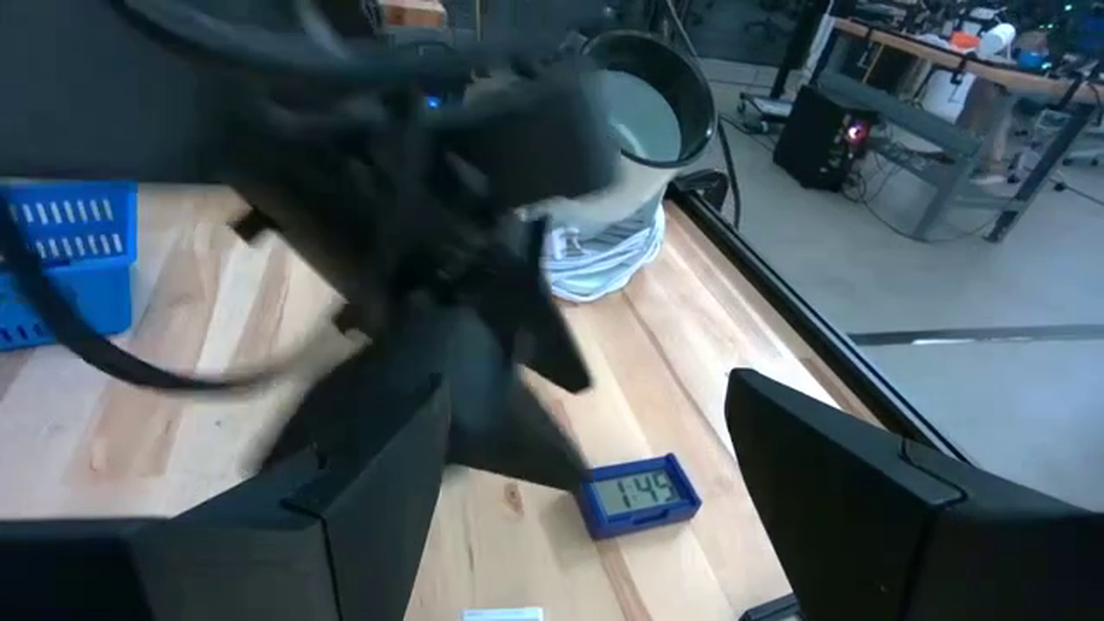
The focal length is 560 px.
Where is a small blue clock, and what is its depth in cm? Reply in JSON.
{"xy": [639, 497], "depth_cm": 30.3}
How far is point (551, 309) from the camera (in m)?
0.248
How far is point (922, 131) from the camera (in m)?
2.914
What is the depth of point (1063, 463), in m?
1.723
